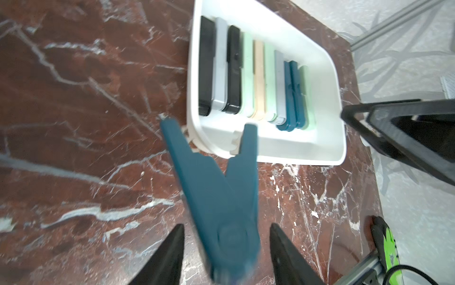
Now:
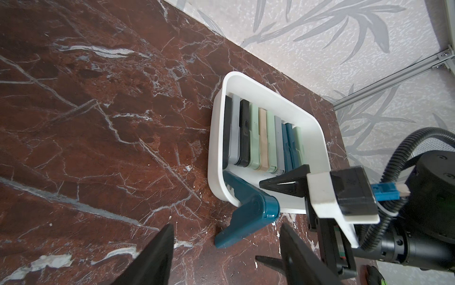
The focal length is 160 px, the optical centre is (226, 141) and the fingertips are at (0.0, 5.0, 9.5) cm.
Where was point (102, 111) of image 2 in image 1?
[25, 38]
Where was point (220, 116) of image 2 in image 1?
[193, 45]
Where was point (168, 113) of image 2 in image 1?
[129, 45]
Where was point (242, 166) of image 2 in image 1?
[231, 113]
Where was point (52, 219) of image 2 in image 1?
out of view
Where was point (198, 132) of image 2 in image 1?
[174, 72]
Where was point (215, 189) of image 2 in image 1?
[195, 140]
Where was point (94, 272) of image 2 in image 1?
[47, 235]
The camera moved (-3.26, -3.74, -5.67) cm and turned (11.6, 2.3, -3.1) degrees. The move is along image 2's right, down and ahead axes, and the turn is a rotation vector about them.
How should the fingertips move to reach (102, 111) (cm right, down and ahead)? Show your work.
Match in image 1: (25, 38)
Lens distortion: small
Corrected for the turn = (25, 38) rotated by (-11.6, -2.3, 3.1) degrees = (36, 66)
Disparity in x = 36 - 102 = -66 px
Pixels from centre = 36 - 226 = -190 px
Depth = (focal length · move right - pixels from centre · move ahead) / disparity = (160 · (-3.26) - (-190) · (-5.67)) / (-66) = (-521.6 - 1077.3) / (-66) = -1598.9 / (-66) = 24.2 cm
Right of the camera ≈ -18.9 cm
Down from the camera ≈ -4.3 cm
Offset = (right, down, depth) - fingertips = (-18.9, -4.3, 24.2) - (0.0, 5.0, 9.5) = (-18.9, -9.3, 14.7) cm
Is that point where the fingertips would close? no
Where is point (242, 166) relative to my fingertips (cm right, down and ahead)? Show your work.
Match in image 1: (231, 113)
Lens distortion: small, but non-square pixels can throw off triangulation
Depth by eye ≈ 33.2 cm
Right of the camera ≈ 3.3 cm
Down from the camera ≈ 4.8 cm
Offset = (right, down, depth) - fingertips = (3.3, 4.8, 33.2) - (0.0, 5.0, 9.5) = (3.3, -0.2, 23.7) cm
Is that point where the fingertips would close? no
